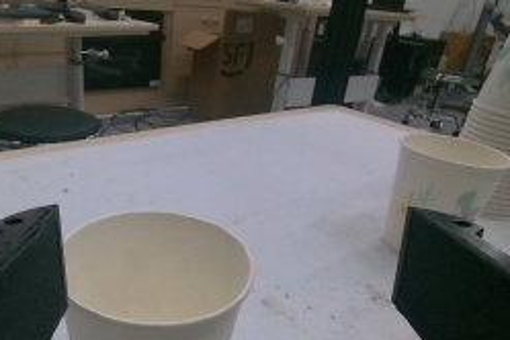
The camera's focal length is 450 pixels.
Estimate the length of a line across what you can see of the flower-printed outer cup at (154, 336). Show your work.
Real size ≈ 5.6 cm
Endpoints: (71, 339), (230, 335)
Size in the image = √((230 - 71)² + (339 - 335)²) = 159 px
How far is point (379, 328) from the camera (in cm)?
26.1
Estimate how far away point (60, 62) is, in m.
2.06
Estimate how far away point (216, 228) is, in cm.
17.5
